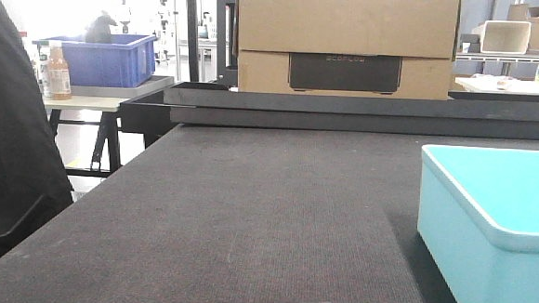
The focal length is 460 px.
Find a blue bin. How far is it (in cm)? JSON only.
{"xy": [122, 64], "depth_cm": 158.8}
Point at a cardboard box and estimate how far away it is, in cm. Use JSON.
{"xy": [265, 70], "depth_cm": 101.1}
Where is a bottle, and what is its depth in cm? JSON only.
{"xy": [58, 67], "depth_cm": 149.9}
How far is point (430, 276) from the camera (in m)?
0.441
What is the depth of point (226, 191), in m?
0.655
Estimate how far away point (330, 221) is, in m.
0.562
